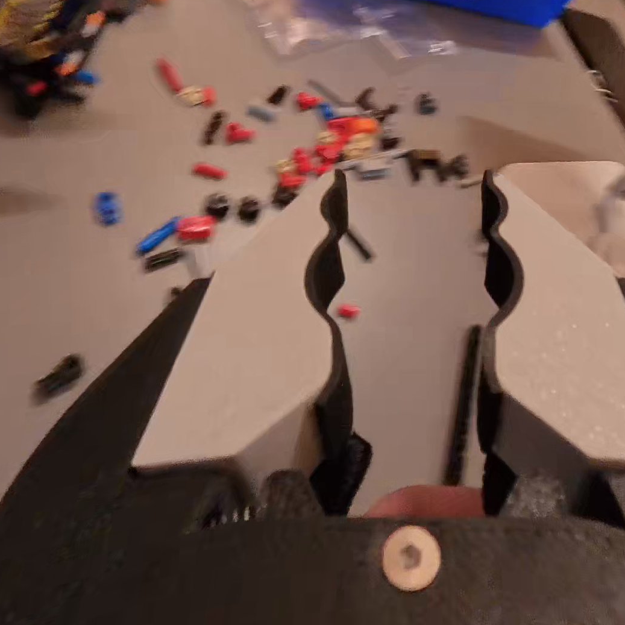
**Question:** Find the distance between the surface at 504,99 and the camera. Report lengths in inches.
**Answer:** 14.5 inches.

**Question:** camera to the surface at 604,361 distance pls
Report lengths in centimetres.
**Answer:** 7.0 centimetres.

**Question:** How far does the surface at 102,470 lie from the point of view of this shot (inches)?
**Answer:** 2.8 inches.

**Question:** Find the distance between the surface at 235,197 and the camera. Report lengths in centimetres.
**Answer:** 26.7 centimetres.

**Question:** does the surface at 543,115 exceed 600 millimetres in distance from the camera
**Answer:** No.

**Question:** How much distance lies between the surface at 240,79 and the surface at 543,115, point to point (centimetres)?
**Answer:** 26.0 centimetres.

